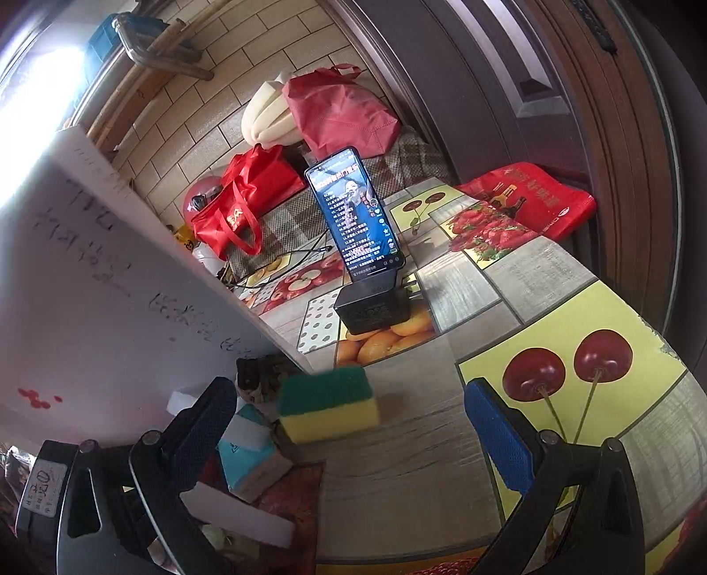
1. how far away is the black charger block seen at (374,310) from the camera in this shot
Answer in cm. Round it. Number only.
25
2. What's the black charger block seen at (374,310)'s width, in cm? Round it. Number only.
7
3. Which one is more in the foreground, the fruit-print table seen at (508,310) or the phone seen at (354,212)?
fruit-print table
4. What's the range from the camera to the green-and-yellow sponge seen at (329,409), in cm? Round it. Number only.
15
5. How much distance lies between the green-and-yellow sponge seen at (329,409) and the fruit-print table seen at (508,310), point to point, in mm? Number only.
147
